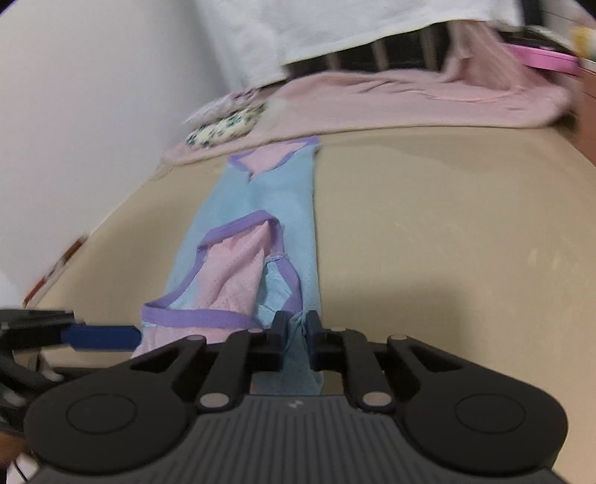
Operator: What's the distance from my viewpoint to the pink blanket located at (409, 100)?
Robot: About 470 millimeters
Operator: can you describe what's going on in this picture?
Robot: a black two-fingered gripper is at a piece of light blue and pink fabric with contrasting trim, lying on a flat tan surface. behind it there's a pale pink cloth spread out, a small bundle of patterned fabric, and a white cloth hanging at the back. part of another dark device pokes in from the left.
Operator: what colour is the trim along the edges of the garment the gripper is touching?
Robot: purple
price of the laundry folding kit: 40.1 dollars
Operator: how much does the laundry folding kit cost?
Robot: the laundry folding kit costs 40.1 dollars.
Operator: what is distance between pixel (313, 166) and the pink blanket located at (409, 100)
Robot: About 304 millimeters
